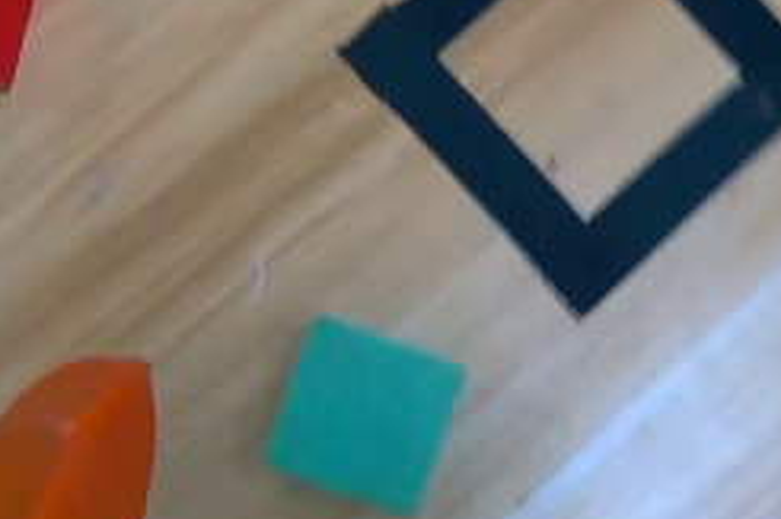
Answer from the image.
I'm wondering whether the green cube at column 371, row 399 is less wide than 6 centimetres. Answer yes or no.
yes
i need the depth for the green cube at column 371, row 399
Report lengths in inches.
Looks like 12.1 inches.
